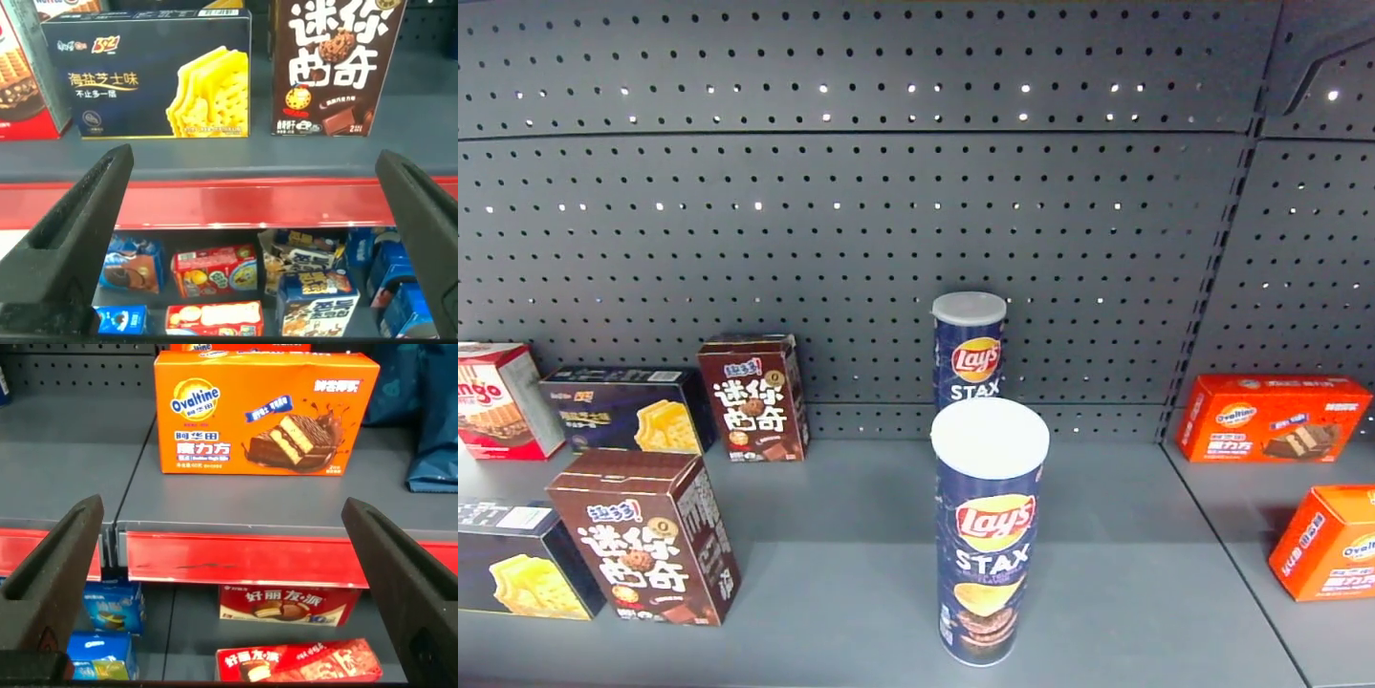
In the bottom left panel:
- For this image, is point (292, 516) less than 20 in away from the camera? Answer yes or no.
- yes
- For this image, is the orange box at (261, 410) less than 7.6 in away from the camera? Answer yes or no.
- no
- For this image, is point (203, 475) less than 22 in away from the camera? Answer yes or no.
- yes
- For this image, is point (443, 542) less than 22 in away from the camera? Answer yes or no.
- yes
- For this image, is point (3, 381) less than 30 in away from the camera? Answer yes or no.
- yes
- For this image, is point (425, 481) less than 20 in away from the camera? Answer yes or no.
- yes
